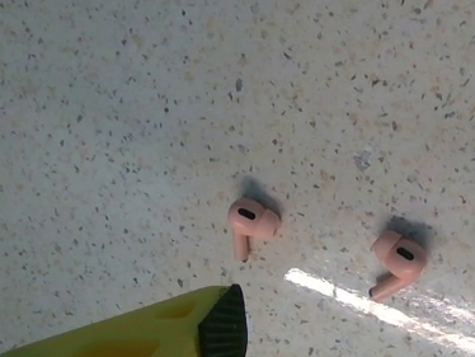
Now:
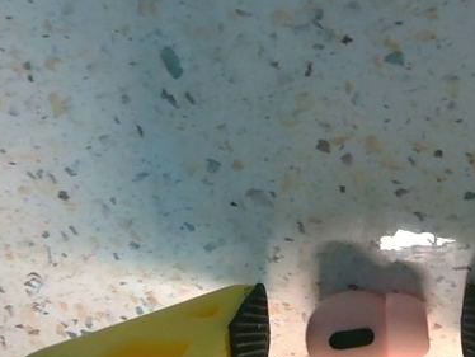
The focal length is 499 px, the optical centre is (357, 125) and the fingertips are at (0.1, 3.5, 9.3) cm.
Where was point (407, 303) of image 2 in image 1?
[273, 216]
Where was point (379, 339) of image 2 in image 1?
[256, 220]
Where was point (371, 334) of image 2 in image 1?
[254, 216]
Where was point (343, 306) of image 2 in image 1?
[249, 202]
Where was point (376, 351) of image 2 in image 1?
[253, 224]
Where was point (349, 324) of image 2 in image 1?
[248, 208]
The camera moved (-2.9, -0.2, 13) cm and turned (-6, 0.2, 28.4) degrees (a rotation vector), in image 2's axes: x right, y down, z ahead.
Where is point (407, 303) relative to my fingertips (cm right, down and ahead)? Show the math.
Match in image 1: (273, 216)
Lens distortion: small
Without the rotation = (273, 216) rotated by (6, -0.2, -28.4) degrees = (313, 194)
Disparity in y = 194 - 303 = -109 px
Pixels from centre = 194 - 125 = 69 px
Depth = (focal length * move down - pixels from centre * move ahead) / disparity = (499 * (-0.2) - 69 * 13) / (-109) = (-99.8 - 897) / (-109) = -996.8 / (-109) = 9.1 cm
Right of the camera = (x - centre x) * depth / focal length = (407 - 357) * 9.1 / 499 = 0.9 cm
Down from the camera = (y - centre y) * depth / focal length = (303 - 125) * 9.1 / 499 = 3.2 cm
From the fingertips = (right, down, depth) - fingertips = (0.9, 3.2, 9.1) - (0.1, 3.5, 9.3) = (0.8, -0.3, -0.2) cm
Between the fingers? yes
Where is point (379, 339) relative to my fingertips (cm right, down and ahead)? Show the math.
Match in image 1: (256, 220)
Lens distortion: small
Without the rotation = (256, 220) rotated by (6, -0.2, -28.4) degrees = (300, 205)
Disparity in y = 205 - 339 = -134 px
Pixels from centre = 205 - 125 = 80 px
Depth = (focal length * move down - pixels from centre * move ahead) / disparity = (499 * (-0.2) - 80 * 13) / (-134) = (-99.8 - 1040) / (-134) = -1139.8 / (-134) = 8.5 cm
Right of the camera = (x - centre x) * depth / focal length = (379 - 357) * 8.5 / 499 = 0.4 cm
Down from the camera = (y - centre y) * depth / focal length = (339 - 125) * 8.5 / 499 = 3.6 cm
From the fingertips = (right, down, depth) - fingertips = (0.4, 3.6, 8.5) - (0.1, 3.5, 9.3) = (0.3, 0.1, -0.8) cm
Between the fingers? yes
